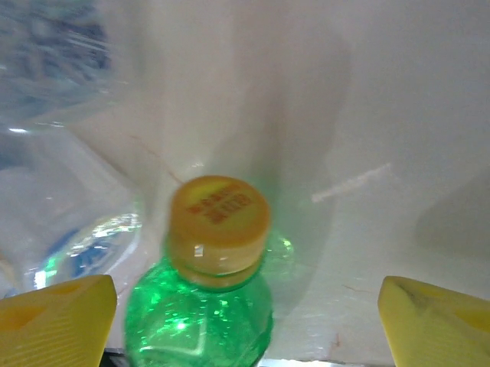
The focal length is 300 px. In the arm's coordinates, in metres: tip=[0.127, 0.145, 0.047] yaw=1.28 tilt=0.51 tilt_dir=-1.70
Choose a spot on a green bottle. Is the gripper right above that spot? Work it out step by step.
Green bottle: at (197, 325)
Spot straight below the gripper: (287, 231)
Gap right in the picture ~ -0.012 m
Gap up in the picture ~ -0.010 m
Picture right, in the arm's axes = (cos(yaw), sin(yaw)) = (cos(1.28), sin(1.28)) = (0.287, 0.958)
Picture up, in the arm's axes = (-sin(yaw), cos(yaw)) = (-0.958, 0.287)
Move = gap right * picture right + gap up * picture up = -0.012 * (0.287, 0.958) + (-0.010) * (-0.958, 0.287) = (0.006, -0.014) m
New position = tip + move = (0.127, 0.145) + (0.006, -0.014) = (0.133, 0.131) m
Length of the move = sqrt(0.006**2 + (-0.014)**2) = 0.015 m
Lined up (within 0.02 m)? 0.015 < 0.02, so yes
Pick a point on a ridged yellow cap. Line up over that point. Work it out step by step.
Ridged yellow cap: at (219, 220)
Spot straight below the gripper: (287, 231)
Gap right in the picture ~ -0.008 m
Gap up in the picture ~ 0.027 m
Picture right, in the arm's axes = (cos(yaw), sin(yaw)) = (cos(1.28), sin(1.28)) = (0.287, 0.958)
Picture up, in the arm's axes = (-sin(yaw), cos(yaw)) = (-0.958, 0.287)
Move = gap right * picture right + gap up * picture up = -0.008 * (0.287, 0.958) + 0.027 * (-0.958, 0.287) = (-0.028, 0.000) m
New position = tip + move = (0.127, 0.145) + (-0.028, 0.000) = (0.099, 0.145) m
Length of the move = sqrt((-0.028)**2 + 0.000**2) = 0.028 m
Lined up before moving (within 0.02 m)? 0.028 >= 0.02, so no
